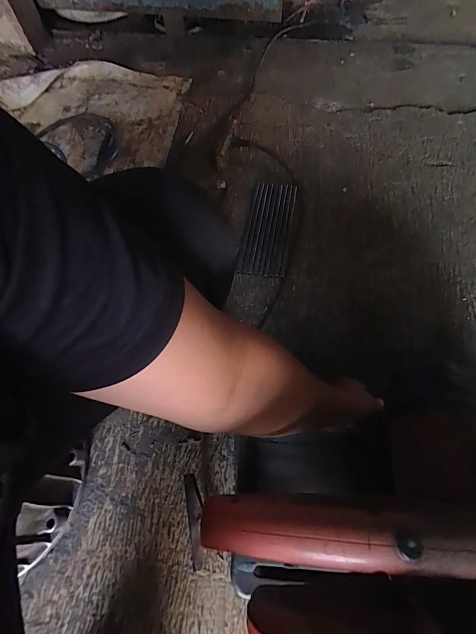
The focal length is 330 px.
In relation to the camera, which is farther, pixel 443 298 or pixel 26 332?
pixel 443 298

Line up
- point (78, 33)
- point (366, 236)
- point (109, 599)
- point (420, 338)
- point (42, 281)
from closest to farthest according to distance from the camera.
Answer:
point (42, 281) → point (109, 599) → point (420, 338) → point (366, 236) → point (78, 33)

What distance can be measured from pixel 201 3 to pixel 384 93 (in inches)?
27.08

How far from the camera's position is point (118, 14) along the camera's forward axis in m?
1.20

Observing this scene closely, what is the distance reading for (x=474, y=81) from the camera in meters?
0.95

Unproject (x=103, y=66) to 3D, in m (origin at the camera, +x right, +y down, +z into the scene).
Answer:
(-0.452, -0.839, 1.102)

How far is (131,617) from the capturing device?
20.75 inches

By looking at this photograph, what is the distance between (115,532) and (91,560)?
2.00 inches

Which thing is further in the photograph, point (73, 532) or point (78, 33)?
point (78, 33)

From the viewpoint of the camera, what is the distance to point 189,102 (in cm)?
101.2

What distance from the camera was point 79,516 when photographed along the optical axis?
0.58 metres

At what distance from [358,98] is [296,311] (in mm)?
740

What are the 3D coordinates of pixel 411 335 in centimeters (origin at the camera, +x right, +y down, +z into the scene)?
(36.8, 3.8, 69.8)

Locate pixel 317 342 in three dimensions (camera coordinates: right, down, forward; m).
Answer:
(0.173, 0.054, 0.719)

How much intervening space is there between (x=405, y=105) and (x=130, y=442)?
112.6cm

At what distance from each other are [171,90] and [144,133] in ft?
0.71

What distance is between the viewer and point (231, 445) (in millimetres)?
614

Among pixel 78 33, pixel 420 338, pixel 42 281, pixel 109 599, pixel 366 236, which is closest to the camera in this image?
pixel 42 281

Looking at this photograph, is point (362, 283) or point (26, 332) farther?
point (362, 283)

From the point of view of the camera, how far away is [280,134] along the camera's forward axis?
3.100 feet

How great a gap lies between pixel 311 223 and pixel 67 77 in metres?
0.97

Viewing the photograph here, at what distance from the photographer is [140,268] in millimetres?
203

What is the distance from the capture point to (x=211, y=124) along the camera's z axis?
933 millimetres
